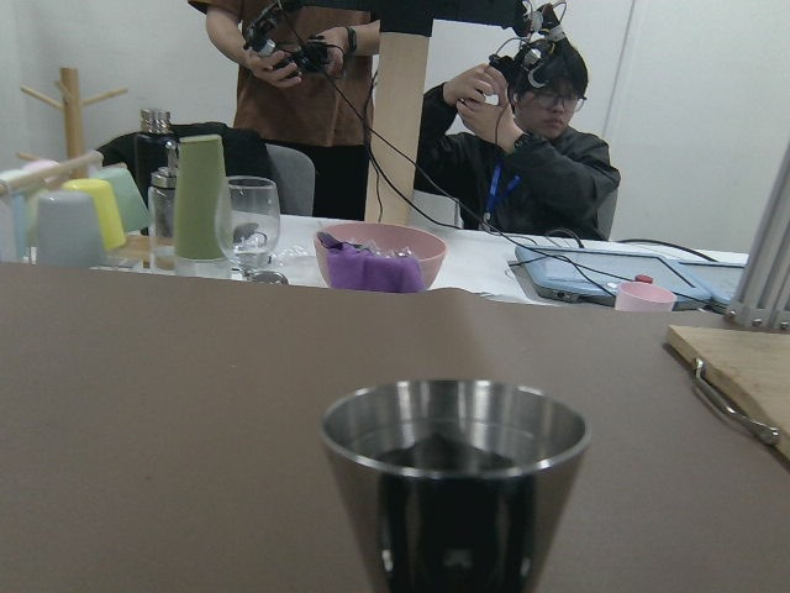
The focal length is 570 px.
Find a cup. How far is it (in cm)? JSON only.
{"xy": [635, 295], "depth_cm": 76.9}
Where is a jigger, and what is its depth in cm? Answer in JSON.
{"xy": [432, 513], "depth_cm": 16.2}
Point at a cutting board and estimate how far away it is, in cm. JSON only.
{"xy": [747, 363], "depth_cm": 51.2}
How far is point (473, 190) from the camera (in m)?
1.512
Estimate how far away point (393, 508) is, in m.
0.171
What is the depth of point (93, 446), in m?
0.352
